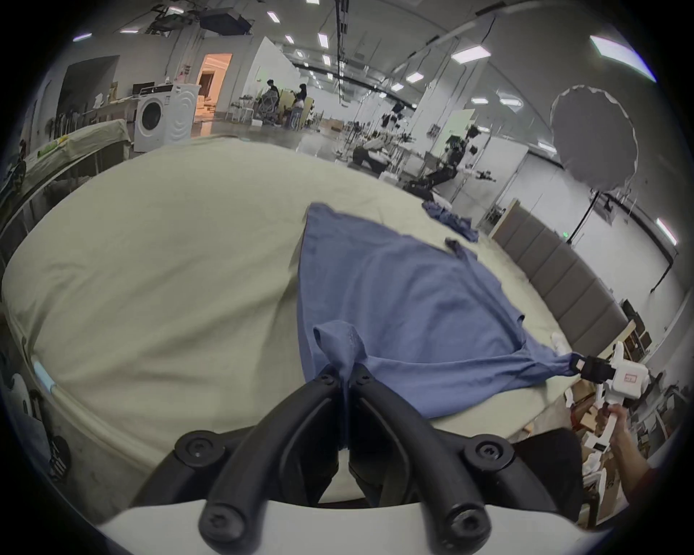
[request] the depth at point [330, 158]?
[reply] From the lens, point [330, 158] is about 331.1 cm away.
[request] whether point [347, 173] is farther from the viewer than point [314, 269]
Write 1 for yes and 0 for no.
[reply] 1
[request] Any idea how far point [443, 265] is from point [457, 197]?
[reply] distance from point [443, 265] to point [457, 197] is roughly 358.4 cm
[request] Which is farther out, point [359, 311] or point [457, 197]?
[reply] Of point [359, 311] and point [457, 197], the more remote from the camera is point [457, 197].
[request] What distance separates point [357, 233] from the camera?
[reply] Looking through the camera, point [357, 233] is about 40.6 cm away.
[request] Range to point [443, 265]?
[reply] The depth at point [443, 265] is 45.8 cm.
